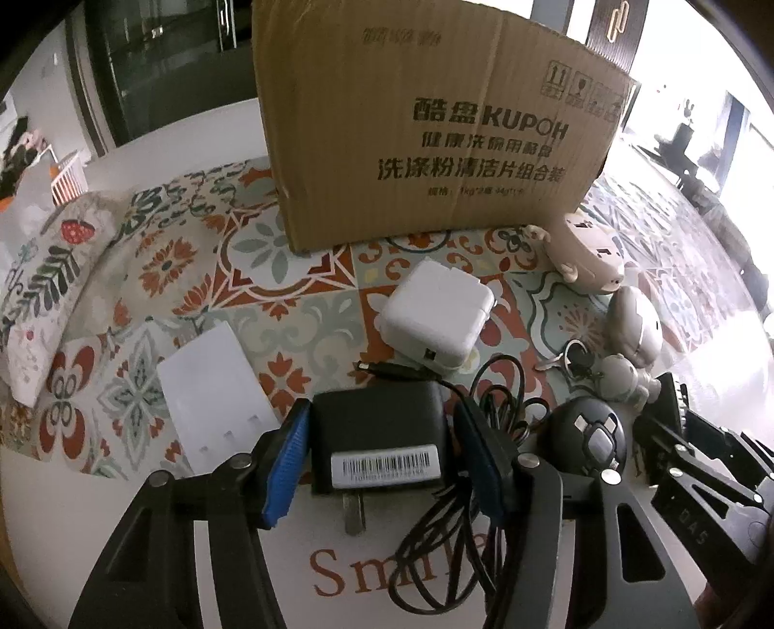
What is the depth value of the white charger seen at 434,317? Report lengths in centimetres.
13 cm.
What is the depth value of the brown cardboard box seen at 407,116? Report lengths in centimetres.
11 cm.
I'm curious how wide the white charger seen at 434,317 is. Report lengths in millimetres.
43 mm.
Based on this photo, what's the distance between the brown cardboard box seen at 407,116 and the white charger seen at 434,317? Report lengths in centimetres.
10 cm.
